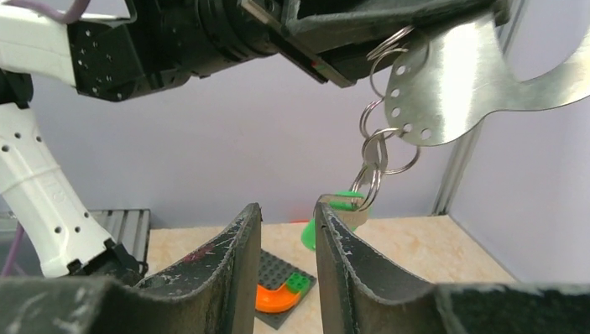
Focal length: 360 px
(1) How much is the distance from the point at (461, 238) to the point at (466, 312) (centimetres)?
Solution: approx. 90.0 centimetres
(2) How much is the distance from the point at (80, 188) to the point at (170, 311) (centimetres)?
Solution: approx. 77.0 centimetres
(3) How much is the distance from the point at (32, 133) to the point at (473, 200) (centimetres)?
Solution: approx. 87.4 centimetres
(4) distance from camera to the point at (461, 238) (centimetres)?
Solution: approx. 83.8 centimetres
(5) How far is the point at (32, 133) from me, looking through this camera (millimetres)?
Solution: approx. 403 millimetres
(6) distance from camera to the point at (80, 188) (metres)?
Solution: approx. 0.700 metres
